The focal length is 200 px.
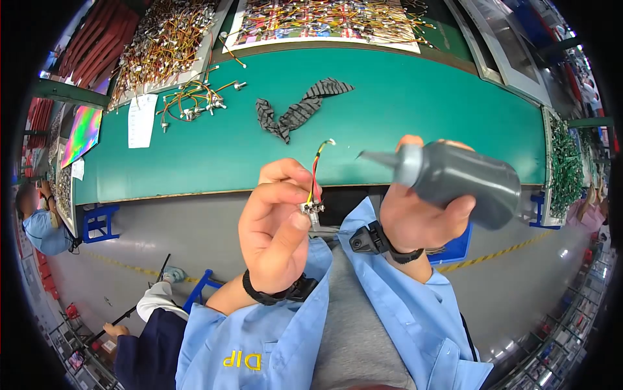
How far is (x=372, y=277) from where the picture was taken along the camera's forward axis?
272 millimetres

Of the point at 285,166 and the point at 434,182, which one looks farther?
the point at 285,166

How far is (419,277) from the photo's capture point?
0.30 meters

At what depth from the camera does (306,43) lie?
1.082 ft

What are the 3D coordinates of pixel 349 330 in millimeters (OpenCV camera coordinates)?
(38, 155, 205)

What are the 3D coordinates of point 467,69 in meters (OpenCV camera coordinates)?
(0.409, -0.366, 0.336)

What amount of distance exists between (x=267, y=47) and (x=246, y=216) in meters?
0.39

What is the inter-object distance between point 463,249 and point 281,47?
116.1 centimetres

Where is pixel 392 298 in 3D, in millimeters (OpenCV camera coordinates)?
(100, 130, 236)

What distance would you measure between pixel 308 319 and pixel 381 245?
0.13 m

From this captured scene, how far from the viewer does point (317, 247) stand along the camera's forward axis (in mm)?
357

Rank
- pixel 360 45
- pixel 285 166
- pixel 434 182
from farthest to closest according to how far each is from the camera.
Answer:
pixel 360 45 → pixel 285 166 → pixel 434 182

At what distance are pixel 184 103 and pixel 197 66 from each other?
9.4cm

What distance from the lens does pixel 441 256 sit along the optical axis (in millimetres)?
848

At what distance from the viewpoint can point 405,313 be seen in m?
0.22

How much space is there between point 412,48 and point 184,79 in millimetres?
534

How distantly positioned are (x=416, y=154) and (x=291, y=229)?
4.12 inches

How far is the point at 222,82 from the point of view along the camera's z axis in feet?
1.11

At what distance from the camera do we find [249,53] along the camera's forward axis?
0.33 meters

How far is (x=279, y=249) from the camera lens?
15.5 cm

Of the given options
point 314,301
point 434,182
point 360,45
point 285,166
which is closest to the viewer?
point 434,182
